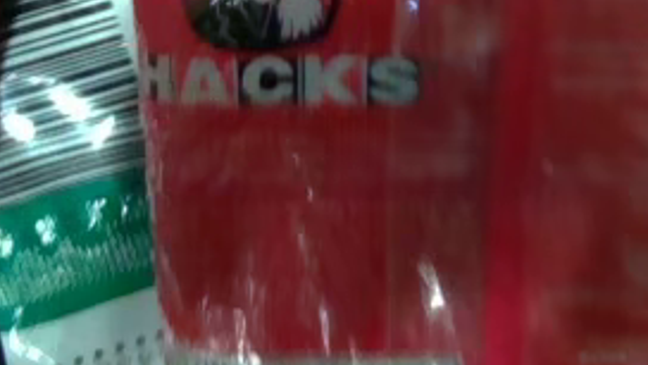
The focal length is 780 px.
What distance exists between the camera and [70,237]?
0.409ft

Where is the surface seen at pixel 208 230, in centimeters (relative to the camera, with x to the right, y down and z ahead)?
(-1.5, 0.6, 9.9)

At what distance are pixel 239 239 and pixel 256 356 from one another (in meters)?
0.016

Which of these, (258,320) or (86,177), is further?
(86,177)

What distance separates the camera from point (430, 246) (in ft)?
0.323

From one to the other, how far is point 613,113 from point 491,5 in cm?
2.0

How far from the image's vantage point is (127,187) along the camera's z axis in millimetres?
122

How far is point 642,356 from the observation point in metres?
0.103

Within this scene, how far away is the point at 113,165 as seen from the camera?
12.1cm

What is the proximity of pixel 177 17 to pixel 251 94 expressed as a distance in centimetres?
1.3

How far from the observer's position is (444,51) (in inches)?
3.59

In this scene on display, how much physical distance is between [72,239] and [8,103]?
0.078ft

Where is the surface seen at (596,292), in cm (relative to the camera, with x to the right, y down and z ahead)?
(3.5, 1.4, 10.1)

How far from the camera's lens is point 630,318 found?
10.2 cm

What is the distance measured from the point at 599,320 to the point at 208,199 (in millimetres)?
52

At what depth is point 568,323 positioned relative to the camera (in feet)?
0.333

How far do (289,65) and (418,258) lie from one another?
2.9 cm

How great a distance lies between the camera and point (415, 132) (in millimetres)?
94

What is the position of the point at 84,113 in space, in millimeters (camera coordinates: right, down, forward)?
(-36, -11, 117)
